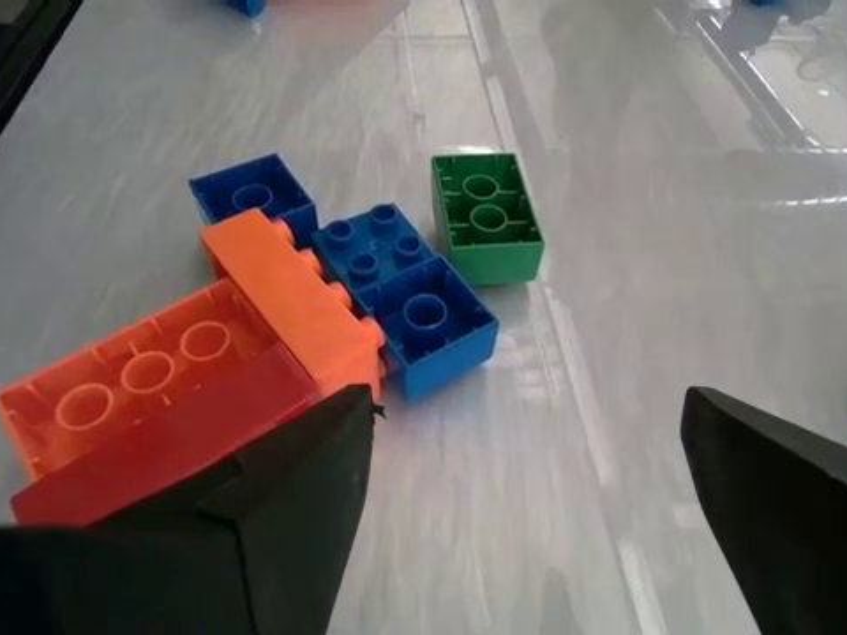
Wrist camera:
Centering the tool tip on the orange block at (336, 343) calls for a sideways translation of 1.8 in left.
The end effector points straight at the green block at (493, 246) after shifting 0.2 in left and 0.4 in up.
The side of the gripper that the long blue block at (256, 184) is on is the left.
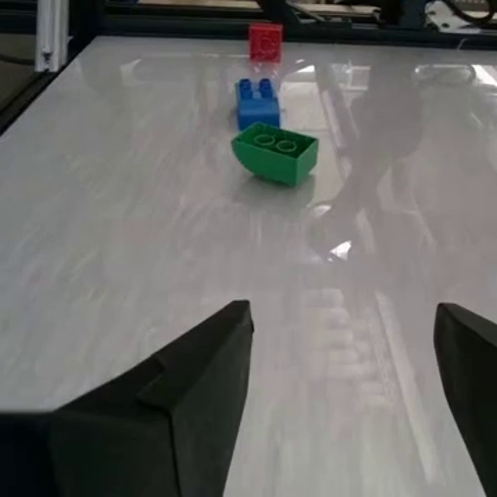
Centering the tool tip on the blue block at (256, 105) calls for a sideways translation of 1.7 in left.
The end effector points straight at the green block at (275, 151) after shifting 1.0 in left and 0.5 in up.
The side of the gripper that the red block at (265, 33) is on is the left.
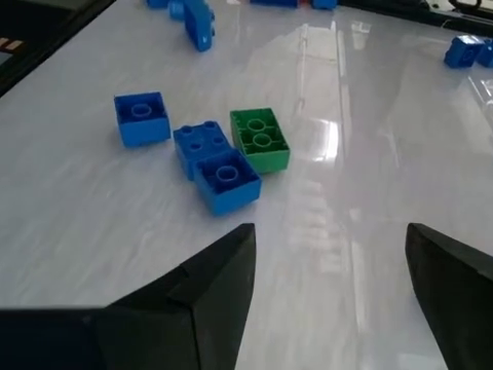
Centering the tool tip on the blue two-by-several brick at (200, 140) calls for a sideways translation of 2.9 in left.
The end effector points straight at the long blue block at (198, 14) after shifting 4.0 in left and 3.7 in up.
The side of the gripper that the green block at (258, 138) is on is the left.
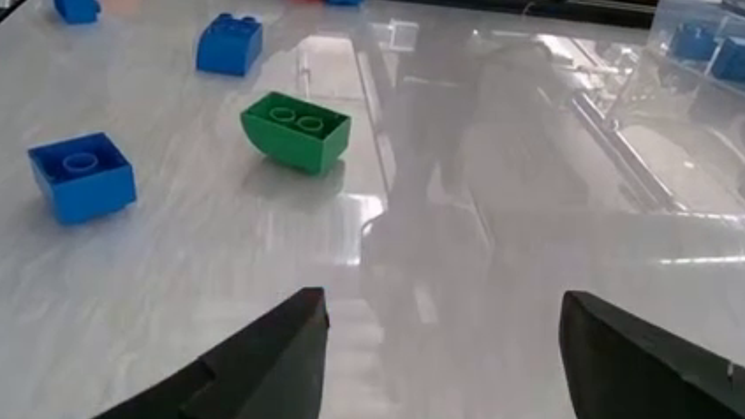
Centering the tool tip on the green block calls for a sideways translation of 2.2 in left.
